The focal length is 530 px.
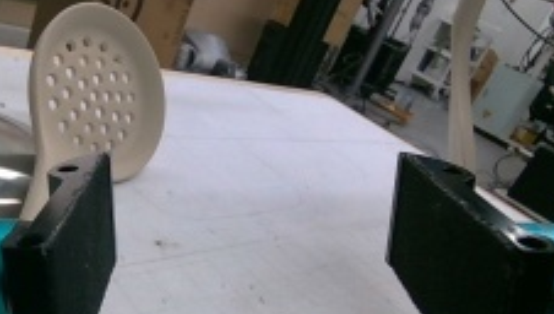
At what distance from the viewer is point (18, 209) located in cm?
23.3

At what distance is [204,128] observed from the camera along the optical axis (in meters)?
0.45

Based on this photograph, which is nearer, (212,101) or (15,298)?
(15,298)

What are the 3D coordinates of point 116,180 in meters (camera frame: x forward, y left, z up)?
(0.302, 0.094, -0.014)

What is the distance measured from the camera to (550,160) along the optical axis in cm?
294.9

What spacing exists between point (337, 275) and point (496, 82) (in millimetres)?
4909

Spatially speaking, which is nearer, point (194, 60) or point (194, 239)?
point (194, 239)

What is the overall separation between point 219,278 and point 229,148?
0.18 meters

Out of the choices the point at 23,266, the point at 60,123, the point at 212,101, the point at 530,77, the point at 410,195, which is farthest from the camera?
the point at 530,77

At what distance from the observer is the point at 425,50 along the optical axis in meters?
4.71

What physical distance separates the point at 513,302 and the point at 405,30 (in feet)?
13.58

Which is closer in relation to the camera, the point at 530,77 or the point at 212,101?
the point at 212,101

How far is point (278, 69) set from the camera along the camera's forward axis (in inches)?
62.24

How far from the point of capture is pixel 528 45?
5011 mm

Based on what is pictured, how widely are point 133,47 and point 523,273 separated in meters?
0.29

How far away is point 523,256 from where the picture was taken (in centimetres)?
7.5

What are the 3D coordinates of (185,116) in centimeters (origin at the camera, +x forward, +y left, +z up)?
(45.3, 8.0, 3.5)

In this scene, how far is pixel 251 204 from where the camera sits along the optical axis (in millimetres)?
358

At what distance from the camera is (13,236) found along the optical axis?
0.07m

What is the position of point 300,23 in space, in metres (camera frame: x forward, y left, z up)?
(1.514, -0.059, 0.372)

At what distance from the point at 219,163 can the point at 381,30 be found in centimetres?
338.1

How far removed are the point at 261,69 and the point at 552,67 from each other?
2817 millimetres

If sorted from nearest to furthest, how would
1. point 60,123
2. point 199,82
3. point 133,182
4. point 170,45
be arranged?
point 60,123
point 133,182
point 199,82
point 170,45
